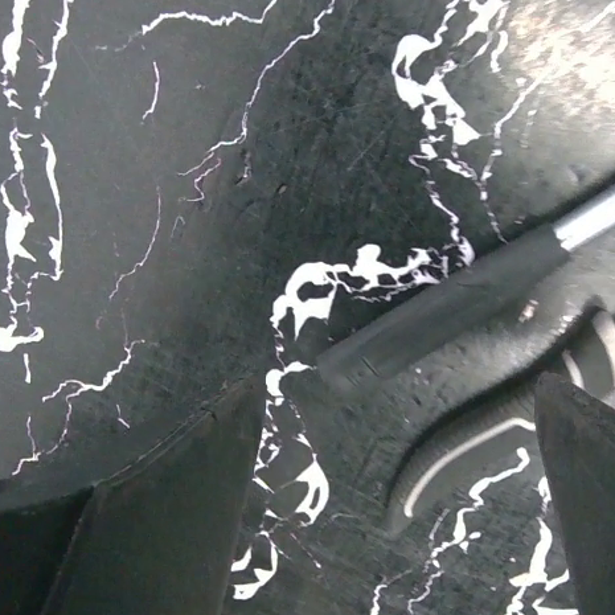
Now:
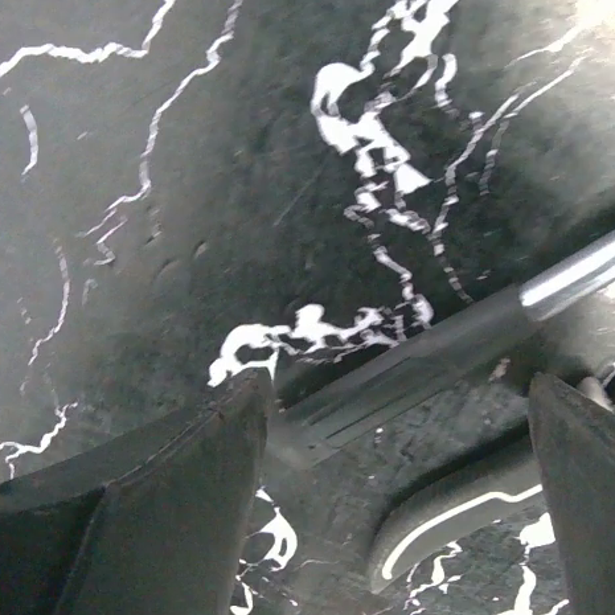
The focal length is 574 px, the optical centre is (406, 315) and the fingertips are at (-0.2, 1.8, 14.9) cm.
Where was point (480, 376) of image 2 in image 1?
[509, 314]
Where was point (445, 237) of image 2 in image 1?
[489, 185]
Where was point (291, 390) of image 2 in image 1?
[343, 327]
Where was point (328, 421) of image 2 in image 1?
[372, 358]
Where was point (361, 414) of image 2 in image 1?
[402, 353]
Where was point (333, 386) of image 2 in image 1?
[378, 324]
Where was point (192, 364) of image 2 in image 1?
[257, 300]
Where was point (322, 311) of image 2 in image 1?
[379, 251]
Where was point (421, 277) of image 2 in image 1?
[467, 220]
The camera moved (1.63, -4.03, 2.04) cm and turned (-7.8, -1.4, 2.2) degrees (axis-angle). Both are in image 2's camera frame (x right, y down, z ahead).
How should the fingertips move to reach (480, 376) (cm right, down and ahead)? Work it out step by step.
In image 1: (509, 314)
Lens distortion: small
Without the rotation = (509, 314) rotated by (7.8, 1.4, -2.2) degrees = (523, 231)
Disparity in y = 231 - 376 = -145 px
Pixels from centre = 231 - 315 = -84 px
Depth = (focal length * move down - pixels from centre * move ahead) / disparity = (574 * (-4.03) - (-84) * 2.04) / (-145) = (-2313.22 - (-171.36)) / (-145) = -2141.86 / (-145) = 14.8 cm
Right of the camera = (x - centre x) * depth / focal length = (480 - 406) * 14.8 / 574 = 1.9 cm
Down from the camera = (y - centre y) * depth / focal length = (376 - 315) * 14.8 / 574 = 1.6 cm
From the fingertips = (right, down, depth) - fingertips = (1.9, 1.6, 14.8) - (-0.2, 1.8, 14.9) = (2.1, -0.2, -0.1) cm
Between the fingers? maybe
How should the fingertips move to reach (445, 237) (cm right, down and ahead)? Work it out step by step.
In image 1: (489, 185)
Lens distortion: small
Without the rotation = (489, 185) rotated by (7.8, 1.4, -2.2) degrees = (500, 95)
Disparity in y = 95 - 237 = -142 px
Pixels from centre = 95 - 315 = -220 px
Depth = (focal length * move down - pixels from centre * move ahead) / disparity = (574 * (-4.03) - (-220) * 2.04) / (-142) = (-2313.22 - (-448.8)) / (-142) = -1864.42 / (-142) = 13.1 cm
Right of the camera = (x - centre x) * depth / focal length = (445 - 406) * 13.1 / 574 = 0.9 cm
Down from the camera = (y - centre y) * depth / focal length = (237 - 315) * 13.1 / 574 = -1.8 cm
From the fingertips = (right, down, depth) - fingertips = (0.9, -1.8, 13.1) - (-0.2, 1.8, 14.9) = (1.1, -3.6, -1.8) cm
Between the fingers? no
